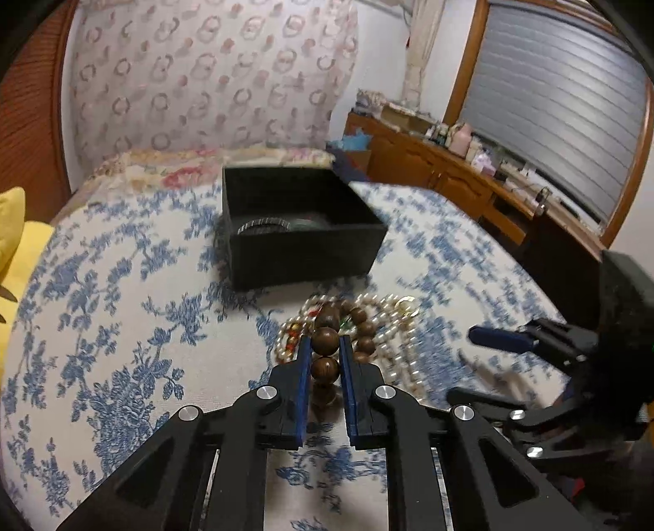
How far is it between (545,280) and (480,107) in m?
1.563

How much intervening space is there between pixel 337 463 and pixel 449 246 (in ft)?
1.018

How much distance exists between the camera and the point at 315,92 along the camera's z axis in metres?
1.783

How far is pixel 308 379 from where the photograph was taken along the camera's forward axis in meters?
0.091

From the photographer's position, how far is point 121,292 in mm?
162

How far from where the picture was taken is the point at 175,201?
0.905 ft

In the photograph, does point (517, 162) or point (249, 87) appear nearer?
point (517, 162)

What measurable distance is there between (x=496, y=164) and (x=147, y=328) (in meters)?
1.876

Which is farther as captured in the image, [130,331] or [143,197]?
[143,197]

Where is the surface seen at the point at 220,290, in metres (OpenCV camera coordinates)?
(-0.086, 0.020, 0.192)

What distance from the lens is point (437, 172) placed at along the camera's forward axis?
55.78 inches

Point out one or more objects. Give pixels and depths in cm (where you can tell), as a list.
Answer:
- bangle (264, 222)
- wooden sideboard (451, 180): 133.5 cm
- brown wooden bead bracelet (325, 342)
- black open box (301, 226)

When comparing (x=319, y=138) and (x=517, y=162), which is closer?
(x=517, y=162)

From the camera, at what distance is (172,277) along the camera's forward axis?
0.189 m

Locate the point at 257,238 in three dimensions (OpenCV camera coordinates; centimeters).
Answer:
(-4.6, -1.9, 16.7)

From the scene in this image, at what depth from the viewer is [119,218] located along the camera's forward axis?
23.1 centimetres

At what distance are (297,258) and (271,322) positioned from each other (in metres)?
0.052

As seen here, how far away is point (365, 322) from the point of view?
17.4 centimetres
